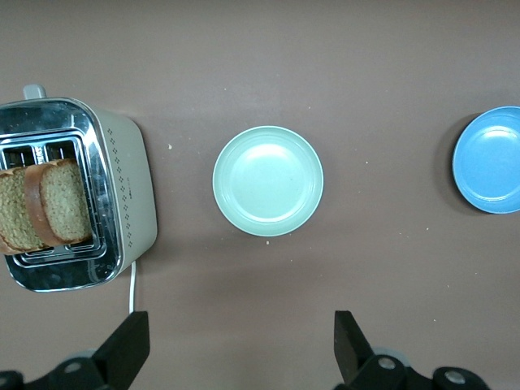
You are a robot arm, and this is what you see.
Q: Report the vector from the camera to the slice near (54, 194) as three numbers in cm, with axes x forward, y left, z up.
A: [37.2, 24.8, 0.5]
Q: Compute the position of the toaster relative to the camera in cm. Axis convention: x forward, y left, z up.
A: [38.8, 27.1, 8.6]
